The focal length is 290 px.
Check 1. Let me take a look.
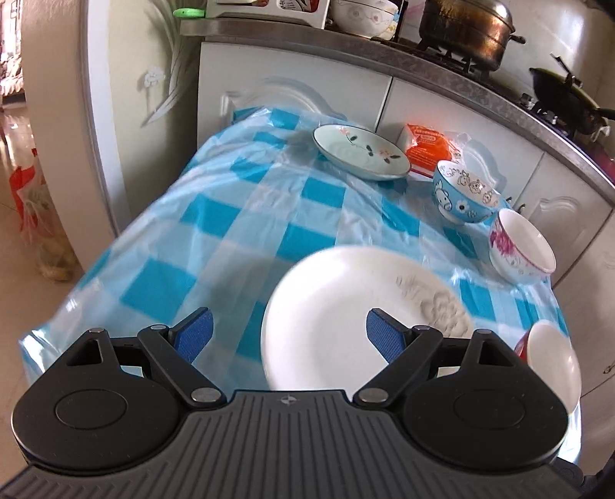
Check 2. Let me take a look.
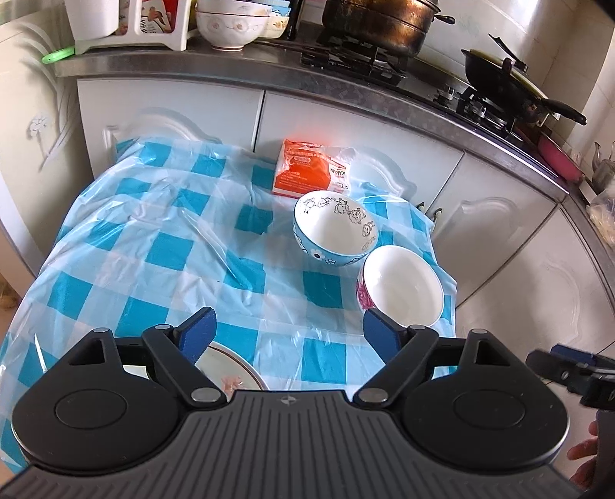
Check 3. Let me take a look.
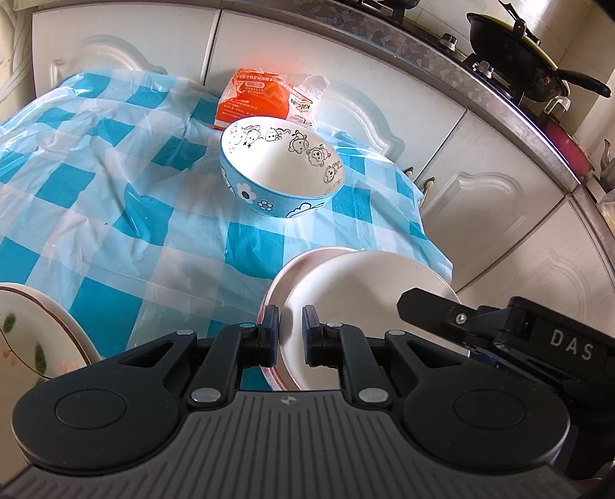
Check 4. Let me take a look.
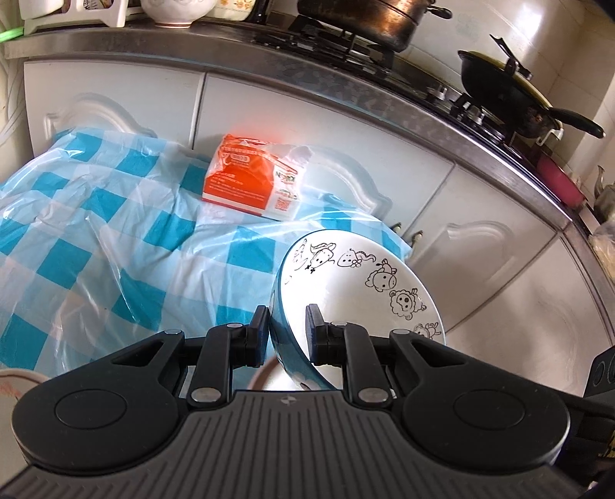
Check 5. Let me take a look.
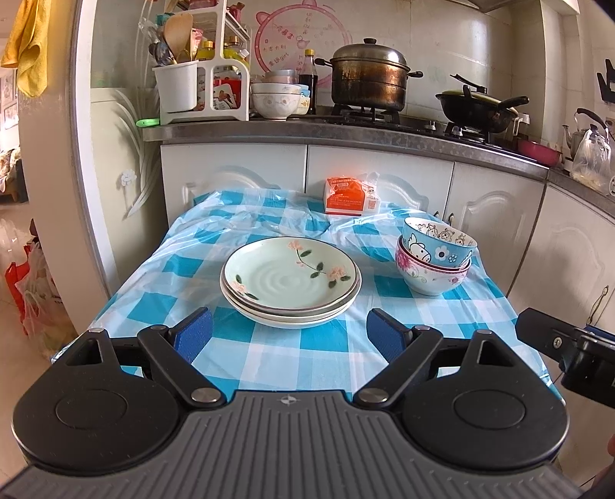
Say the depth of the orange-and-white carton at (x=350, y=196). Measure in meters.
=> 0.602m
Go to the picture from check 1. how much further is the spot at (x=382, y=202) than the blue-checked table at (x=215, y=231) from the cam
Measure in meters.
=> 0.087m
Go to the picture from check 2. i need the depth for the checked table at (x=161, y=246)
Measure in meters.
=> 0.339m
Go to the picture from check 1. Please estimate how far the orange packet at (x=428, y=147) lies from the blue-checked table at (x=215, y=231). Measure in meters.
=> 0.376m
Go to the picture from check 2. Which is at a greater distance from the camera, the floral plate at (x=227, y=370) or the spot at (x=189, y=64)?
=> the spot at (x=189, y=64)
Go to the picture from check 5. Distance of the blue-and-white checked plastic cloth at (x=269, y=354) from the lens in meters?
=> 0.276m
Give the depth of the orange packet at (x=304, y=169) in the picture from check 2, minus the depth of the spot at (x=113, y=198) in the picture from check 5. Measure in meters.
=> -0.163m
